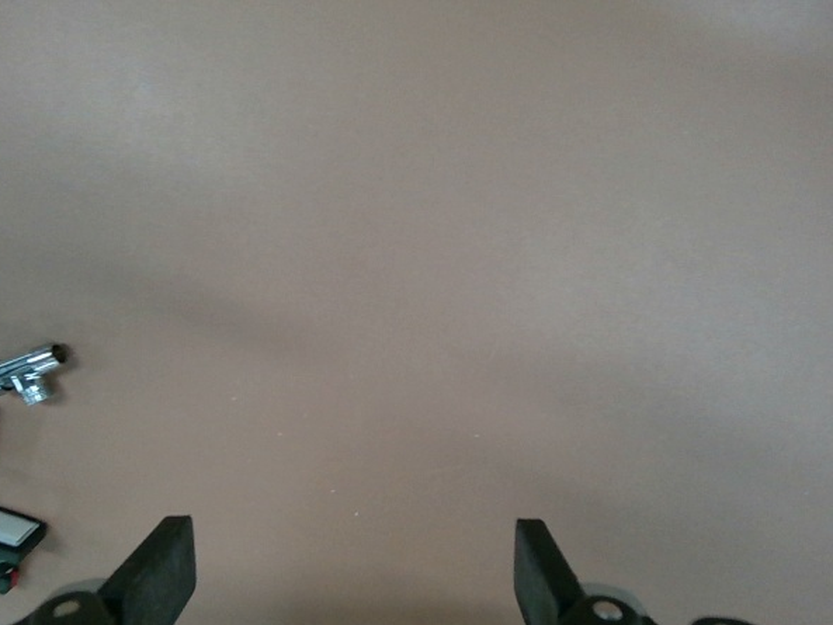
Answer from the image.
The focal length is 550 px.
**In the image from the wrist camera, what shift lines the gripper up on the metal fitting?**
Left by 10 in, up by 1 in.

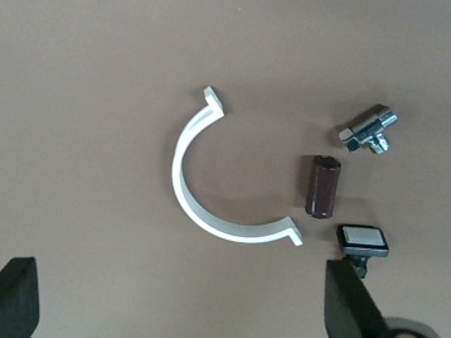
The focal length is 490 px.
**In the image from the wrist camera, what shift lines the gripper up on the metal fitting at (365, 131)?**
Right by 6 in, up by 0 in.

